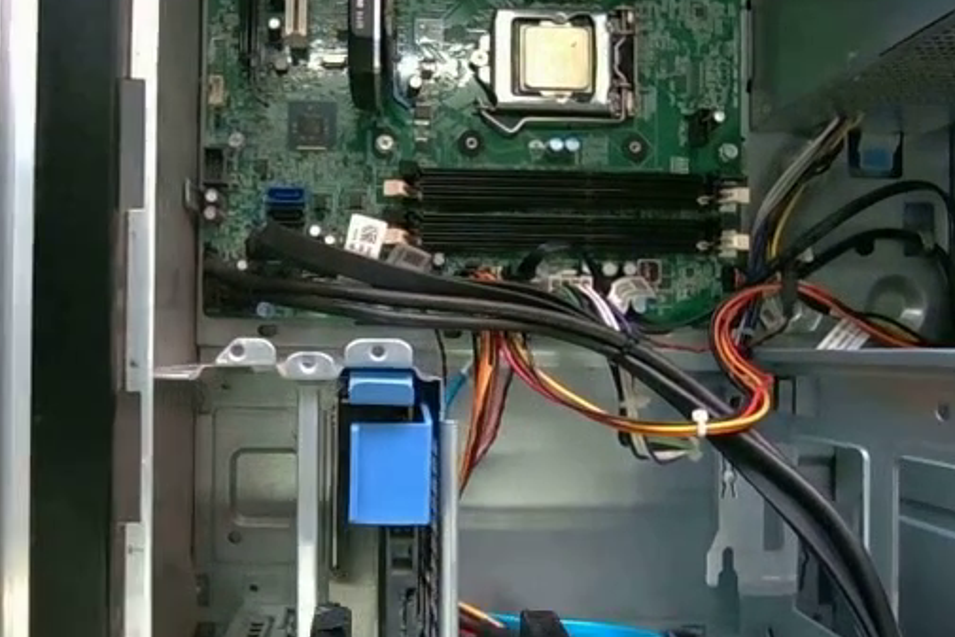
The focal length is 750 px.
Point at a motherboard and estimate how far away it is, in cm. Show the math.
Position in the image: (462, 74)
Edge pixels: (205, 100), (738, 100)
Apparent size = 738 - 205 = 533 px
Physical size ≈ 24.3 cm
Distance from the camera = focal length · physical size / apparent size = 750 · 24.3 / 533 = 34.2 cm
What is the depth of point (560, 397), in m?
0.272
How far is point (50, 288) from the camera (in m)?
0.174
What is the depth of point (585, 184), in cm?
33.4
